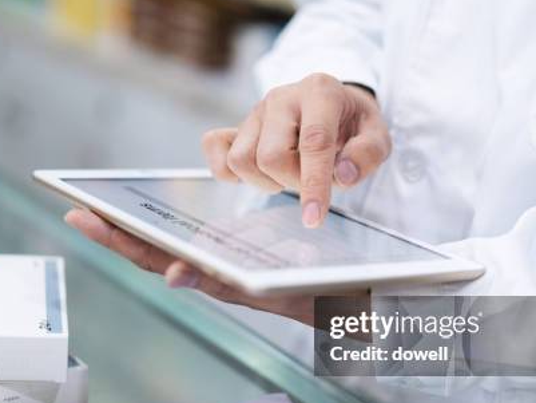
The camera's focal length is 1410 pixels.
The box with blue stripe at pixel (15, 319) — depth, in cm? Close to 76.4 centimetres.
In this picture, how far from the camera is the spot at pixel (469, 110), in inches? Somewhere near 34.2 inches.
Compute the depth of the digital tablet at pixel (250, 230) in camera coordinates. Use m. It's roughly 0.749 metres from the lens.
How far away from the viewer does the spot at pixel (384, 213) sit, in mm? Maybe 917 millimetres.
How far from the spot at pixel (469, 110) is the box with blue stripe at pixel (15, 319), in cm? I get 31.0 centimetres.
